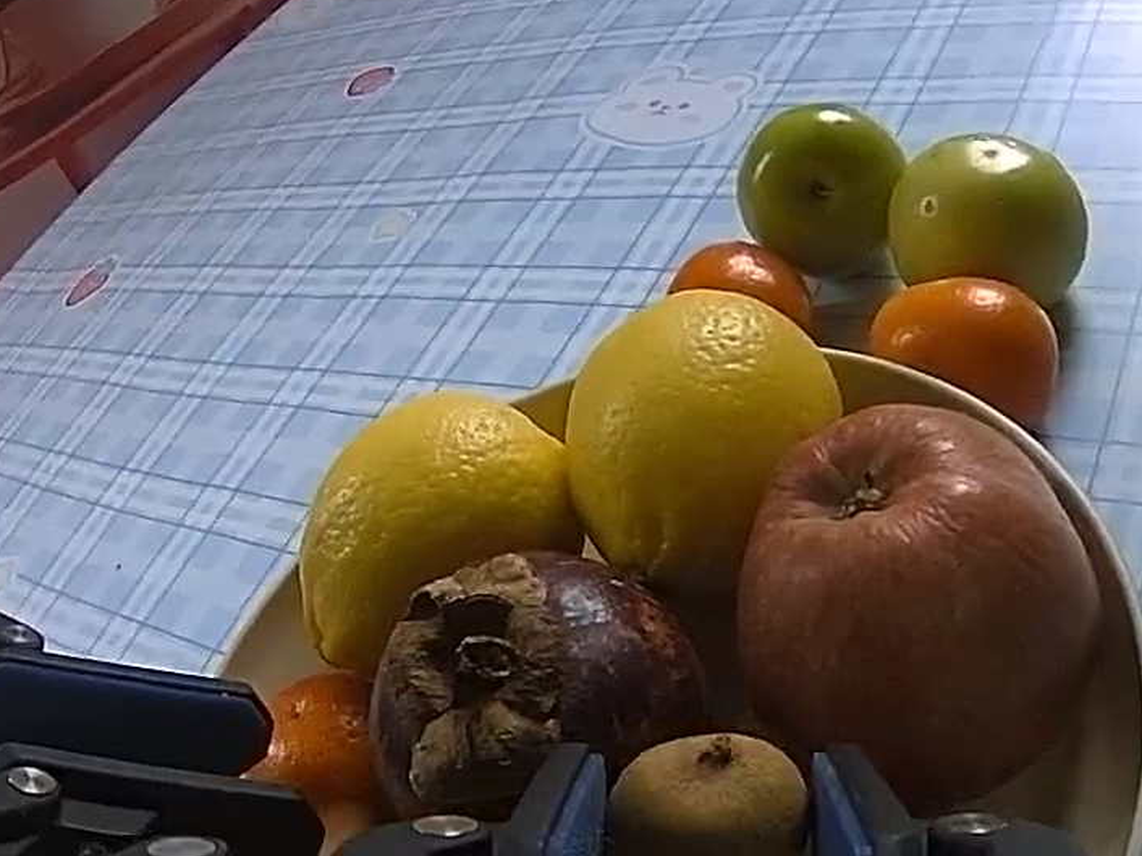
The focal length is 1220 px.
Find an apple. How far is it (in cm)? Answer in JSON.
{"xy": [917, 594], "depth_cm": 16.8}
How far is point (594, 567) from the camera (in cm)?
19.3
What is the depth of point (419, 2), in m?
0.571
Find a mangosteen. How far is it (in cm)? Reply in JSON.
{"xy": [534, 678], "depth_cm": 17.4}
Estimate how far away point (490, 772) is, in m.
0.168
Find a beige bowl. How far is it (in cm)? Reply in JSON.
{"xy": [1108, 570], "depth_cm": 18.8}
